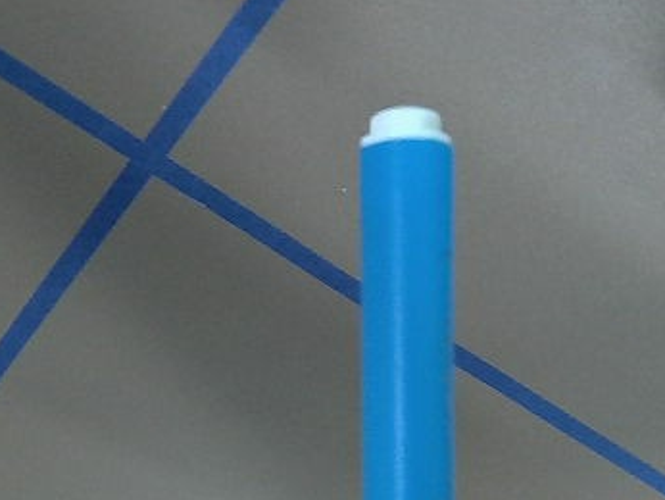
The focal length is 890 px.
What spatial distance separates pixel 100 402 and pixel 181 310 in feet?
0.242

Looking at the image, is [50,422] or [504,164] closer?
[504,164]

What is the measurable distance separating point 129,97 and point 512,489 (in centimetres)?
26.6

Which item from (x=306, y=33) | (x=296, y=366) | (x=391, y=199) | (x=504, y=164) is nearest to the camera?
(x=391, y=199)

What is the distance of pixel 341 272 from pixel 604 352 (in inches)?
4.77

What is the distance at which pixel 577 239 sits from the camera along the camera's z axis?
348mm

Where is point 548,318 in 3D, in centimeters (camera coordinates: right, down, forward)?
(9.1, 2.9, 37.3)

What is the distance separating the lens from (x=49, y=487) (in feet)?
1.491

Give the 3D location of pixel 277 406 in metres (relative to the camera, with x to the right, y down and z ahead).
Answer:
(-0.026, 0.074, 0.412)

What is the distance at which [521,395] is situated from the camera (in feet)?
1.312

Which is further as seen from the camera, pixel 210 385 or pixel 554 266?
pixel 210 385

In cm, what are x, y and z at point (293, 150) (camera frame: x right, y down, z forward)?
(-1.5, -3.6, 33.1)

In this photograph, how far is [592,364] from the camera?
387 mm

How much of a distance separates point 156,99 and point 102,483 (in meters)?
0.225

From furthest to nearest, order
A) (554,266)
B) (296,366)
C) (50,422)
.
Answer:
(50,422) → (296,366) → (554,266)

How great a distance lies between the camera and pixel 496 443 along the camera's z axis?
0.419 m

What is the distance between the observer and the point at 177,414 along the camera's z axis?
1.370 ft

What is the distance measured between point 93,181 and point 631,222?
20.7cm

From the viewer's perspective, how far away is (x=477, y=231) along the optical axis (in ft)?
1.142

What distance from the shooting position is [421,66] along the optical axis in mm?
309

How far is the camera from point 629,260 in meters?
0.353

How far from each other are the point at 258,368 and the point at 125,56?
152 millimetres

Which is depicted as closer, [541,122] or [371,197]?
[371,197]
